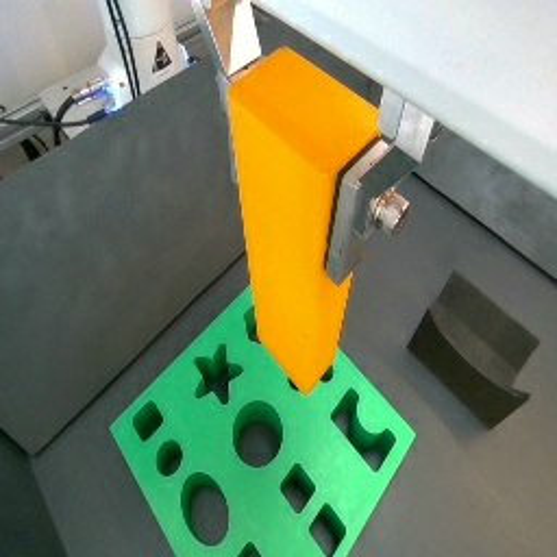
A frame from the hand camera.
(1) How far away does the green board at x=162, y=414 sit from the point where this was shot? Round it.
Solution: 36cm, roughly.
(2) Tell me how far it is between the point at x=549, y=342 and the green board at x=162, y=414. Round it.
Solution: About 51cm apart.
(3) Let me check the distance from the point at x=92, y=403 to the point at x=244, y=35. Round it.
Solution: Approximately 40cm.
(4) Is the point at x=477, y=497 less than 20cm away from where the picture was taken? (Y/N)
Solution: N
